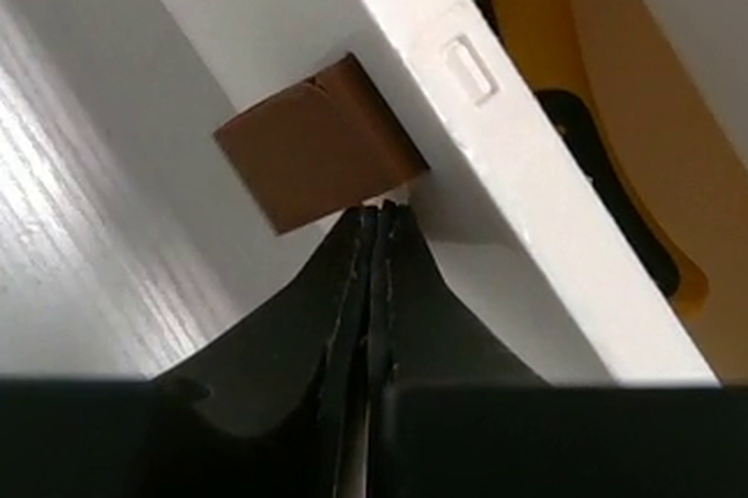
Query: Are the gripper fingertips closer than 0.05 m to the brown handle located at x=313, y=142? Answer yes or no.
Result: yes
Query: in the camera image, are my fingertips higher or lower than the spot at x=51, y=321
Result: higher
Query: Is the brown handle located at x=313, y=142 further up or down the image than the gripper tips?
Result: up
